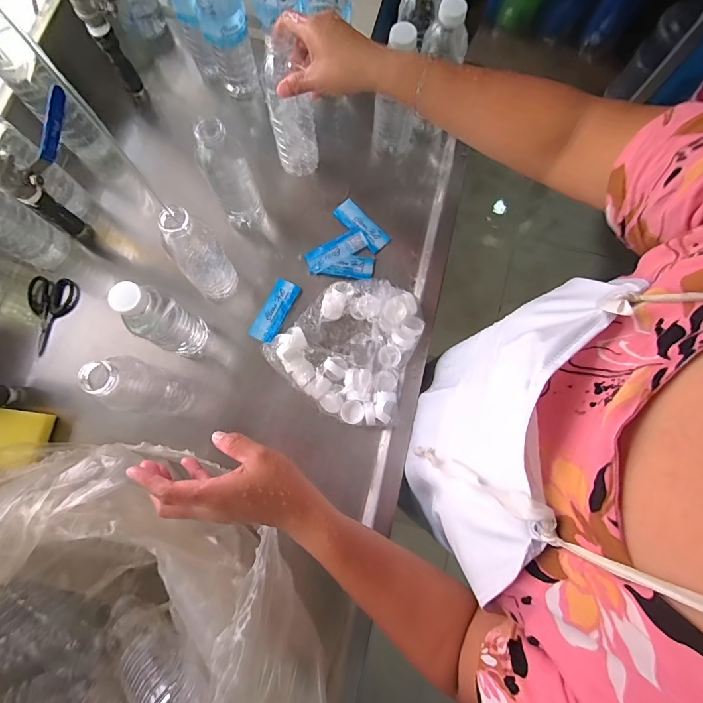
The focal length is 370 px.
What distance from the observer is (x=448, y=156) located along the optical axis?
1.965 feet

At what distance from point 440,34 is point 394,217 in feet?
0.773

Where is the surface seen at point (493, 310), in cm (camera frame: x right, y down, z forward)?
(55.9, -16.4, 147.7)

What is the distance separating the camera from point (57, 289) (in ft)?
1.725

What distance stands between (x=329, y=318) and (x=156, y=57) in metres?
0.549

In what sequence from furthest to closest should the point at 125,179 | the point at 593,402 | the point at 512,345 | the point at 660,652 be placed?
the point at 125,179
the point at 512,345
the point at 593,402
the point at 660,652

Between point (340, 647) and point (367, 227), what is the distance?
0.563 metres

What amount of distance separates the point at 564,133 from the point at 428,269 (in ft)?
0.777

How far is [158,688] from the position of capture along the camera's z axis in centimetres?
34.6

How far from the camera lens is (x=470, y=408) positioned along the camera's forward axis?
1.044 feet

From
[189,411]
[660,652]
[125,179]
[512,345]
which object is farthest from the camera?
[125,179]

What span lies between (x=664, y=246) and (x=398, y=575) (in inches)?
13.08

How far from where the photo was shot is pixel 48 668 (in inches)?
17.76

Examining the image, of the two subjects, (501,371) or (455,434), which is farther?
(455,434)

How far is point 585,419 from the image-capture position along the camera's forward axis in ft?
0.755

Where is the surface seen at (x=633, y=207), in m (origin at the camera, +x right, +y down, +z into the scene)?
(0.225, -0.115, 0.299)

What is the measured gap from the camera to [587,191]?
0.355 m

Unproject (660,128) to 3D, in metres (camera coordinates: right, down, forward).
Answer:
(0.224, -0.161, 0.271)

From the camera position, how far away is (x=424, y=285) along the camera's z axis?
1.813ft

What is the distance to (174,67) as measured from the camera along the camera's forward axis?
66.3 cm

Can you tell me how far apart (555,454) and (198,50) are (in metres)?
0.722

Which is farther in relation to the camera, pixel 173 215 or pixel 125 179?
pixel 125 179

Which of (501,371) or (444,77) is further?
(444,77)
